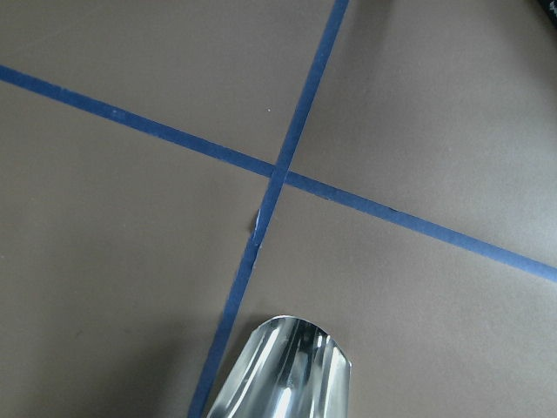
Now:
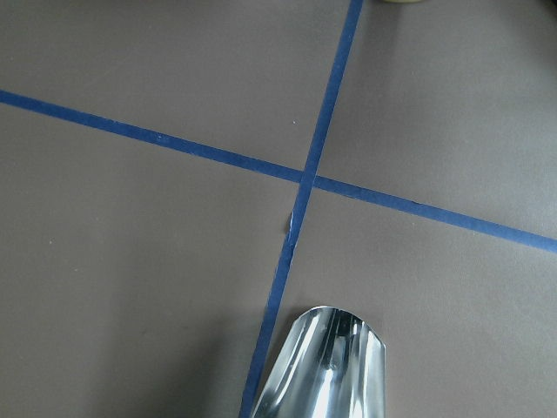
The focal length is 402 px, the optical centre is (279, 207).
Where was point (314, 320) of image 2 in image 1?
[275, 331]
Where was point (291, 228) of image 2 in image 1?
[257, 227]
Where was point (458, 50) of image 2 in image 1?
[448, 51]
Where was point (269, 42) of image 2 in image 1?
[248, 19]
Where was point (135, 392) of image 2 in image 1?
[61, 403]
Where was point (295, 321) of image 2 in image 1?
[254, 331]
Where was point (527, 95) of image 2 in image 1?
[514, 106]
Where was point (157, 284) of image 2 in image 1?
[97, 280]
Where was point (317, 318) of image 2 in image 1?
[278, 329]
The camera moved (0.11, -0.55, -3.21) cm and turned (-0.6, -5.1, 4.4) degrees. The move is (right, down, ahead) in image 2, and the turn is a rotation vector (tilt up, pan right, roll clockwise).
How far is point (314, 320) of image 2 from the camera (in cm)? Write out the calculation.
In image 1: (275, 331)
Lens distortion: small
Corrected for the turn = (275, 331) rotated by (0.6, 5.1, -4.4) degrees = (320, 325)
Disparity in x = 320 - 314 = 6 px, too small to triangulate
Estimated depth ~ 30.9 cm
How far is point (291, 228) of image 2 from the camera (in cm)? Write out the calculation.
In image 1: (257, 227)
Lens distortion: small
Corrected for the turn = (257, 227) rotated by (0.6, 5.1, -4.4) degrees = (294, 223)
Disparity in y = 223 - 228 = -5 px, too small to triangulate
Estimated depth ~ 32.0 cm
